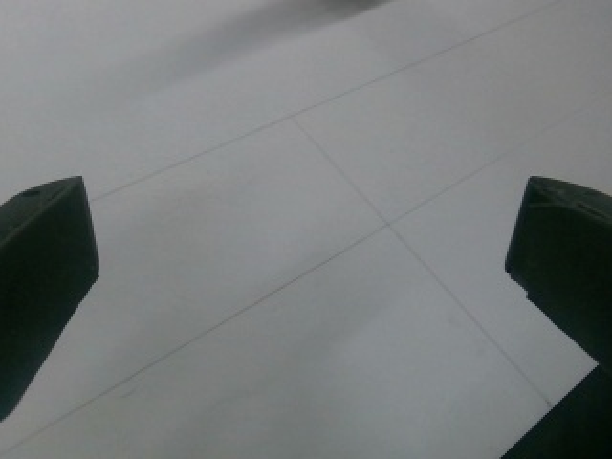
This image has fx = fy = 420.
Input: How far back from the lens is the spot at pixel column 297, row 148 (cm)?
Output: about 24.6 cm
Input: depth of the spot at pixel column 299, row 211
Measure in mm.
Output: about 222 mm
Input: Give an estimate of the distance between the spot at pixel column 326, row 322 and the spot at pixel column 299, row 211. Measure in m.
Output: about 0.062 m
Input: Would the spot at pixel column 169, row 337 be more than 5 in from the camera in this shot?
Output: yes
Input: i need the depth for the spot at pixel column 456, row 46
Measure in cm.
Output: about 31.7 cm
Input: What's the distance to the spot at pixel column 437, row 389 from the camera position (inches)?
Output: about 7.2 in
